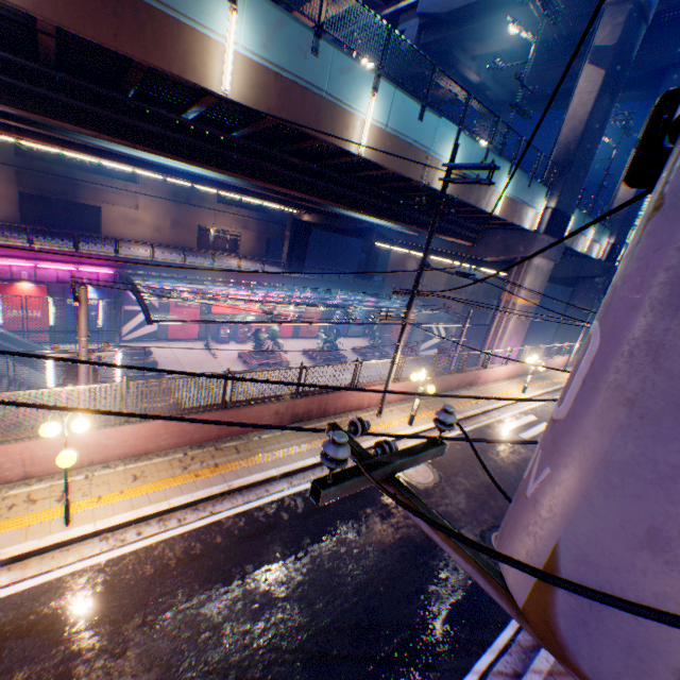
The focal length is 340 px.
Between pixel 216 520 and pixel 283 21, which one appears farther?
pixel 283 21

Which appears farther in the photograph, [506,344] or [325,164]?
[506,344]

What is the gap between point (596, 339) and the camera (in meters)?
1.02

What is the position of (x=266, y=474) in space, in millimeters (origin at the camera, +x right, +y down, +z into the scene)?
(-2019, 3675, 9297)

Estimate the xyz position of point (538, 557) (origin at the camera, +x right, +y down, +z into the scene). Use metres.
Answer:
(0.61, 0.67, 1.05)

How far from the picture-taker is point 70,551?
6.50m

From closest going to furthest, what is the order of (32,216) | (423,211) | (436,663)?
(436,663), (423,211), (32,216)

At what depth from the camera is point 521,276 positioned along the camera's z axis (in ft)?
74.0

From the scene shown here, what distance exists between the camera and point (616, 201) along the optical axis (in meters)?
29.8

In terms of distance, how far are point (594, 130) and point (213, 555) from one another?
28252 millimetres

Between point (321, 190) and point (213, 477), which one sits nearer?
point (213, 477)

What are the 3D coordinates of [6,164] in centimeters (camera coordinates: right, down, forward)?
(-3438, -1815, 3509)

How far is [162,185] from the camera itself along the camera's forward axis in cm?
4378

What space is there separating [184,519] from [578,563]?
341 inches

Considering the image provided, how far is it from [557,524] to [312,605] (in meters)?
7.28

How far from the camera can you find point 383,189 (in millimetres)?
17750

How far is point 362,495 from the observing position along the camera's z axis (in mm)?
9641

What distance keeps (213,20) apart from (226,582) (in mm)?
12720

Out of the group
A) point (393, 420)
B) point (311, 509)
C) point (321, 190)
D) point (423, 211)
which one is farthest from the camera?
point (423, 211)

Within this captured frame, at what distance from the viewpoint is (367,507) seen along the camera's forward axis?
9.26m

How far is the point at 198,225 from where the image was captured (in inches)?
1893

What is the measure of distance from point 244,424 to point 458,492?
9929 millimetres

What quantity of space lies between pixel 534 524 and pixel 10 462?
9.95 metres
